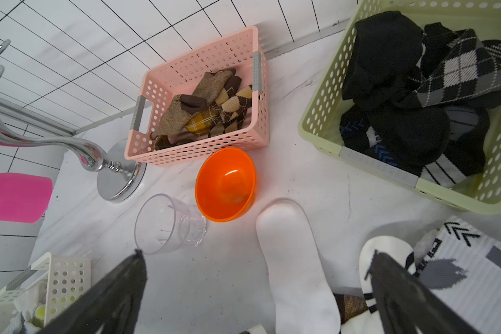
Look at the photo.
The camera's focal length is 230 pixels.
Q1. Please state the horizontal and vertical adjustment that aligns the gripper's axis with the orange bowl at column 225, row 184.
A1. 5.7 cm left, 16.3 cm down.

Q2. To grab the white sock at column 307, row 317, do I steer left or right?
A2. Right.

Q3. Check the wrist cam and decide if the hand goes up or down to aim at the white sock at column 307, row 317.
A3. Down.

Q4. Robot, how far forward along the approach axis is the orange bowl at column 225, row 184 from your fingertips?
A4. About 26.3 cm.

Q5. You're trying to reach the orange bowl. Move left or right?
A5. Left.

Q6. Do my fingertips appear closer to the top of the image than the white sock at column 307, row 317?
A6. Yes.

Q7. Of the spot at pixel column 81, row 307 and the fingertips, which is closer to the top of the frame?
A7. The fingertips.

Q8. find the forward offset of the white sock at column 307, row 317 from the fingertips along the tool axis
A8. About 10.5 cm.

